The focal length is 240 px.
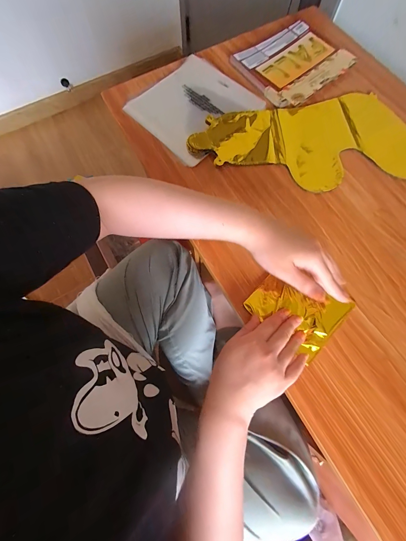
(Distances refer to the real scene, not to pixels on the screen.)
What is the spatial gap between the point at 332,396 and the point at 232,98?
548 mm

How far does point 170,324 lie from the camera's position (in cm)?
53.4

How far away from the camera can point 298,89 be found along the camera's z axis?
18.69 inches

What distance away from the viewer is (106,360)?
29.9 centimetres

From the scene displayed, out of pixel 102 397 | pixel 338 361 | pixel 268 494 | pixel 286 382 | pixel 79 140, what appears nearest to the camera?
pixel 102 397

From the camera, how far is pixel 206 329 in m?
0.556

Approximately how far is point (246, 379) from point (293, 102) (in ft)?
1.669

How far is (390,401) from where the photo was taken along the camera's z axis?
1.062 ft

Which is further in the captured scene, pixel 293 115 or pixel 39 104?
pixel 39 104

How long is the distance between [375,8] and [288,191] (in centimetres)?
74.0

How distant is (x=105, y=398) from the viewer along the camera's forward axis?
10.42 inches

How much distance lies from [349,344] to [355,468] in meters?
0.154

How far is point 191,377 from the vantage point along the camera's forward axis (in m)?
0.548

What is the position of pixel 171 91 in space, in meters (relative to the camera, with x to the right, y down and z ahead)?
(-0.063, -0.360, 0.483)

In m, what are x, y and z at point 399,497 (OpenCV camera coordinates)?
(0.239, 0.277, 0.292)

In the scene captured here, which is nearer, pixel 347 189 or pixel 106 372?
pixel 106 372

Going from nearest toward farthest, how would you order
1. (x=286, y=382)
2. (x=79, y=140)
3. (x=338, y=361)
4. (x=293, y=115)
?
(x=286, y=382)
(x=338, y=361)
(x=293, y=115)
(x=79, y=140)

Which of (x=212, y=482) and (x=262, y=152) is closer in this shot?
(x=212, y=482)

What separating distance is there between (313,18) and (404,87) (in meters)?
0.248

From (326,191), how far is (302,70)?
0.279 metres

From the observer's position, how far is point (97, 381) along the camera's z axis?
0.887ft

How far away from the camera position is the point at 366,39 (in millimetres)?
746

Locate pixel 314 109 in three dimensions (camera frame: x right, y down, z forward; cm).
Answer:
(21.9, -31.6, 47.1)
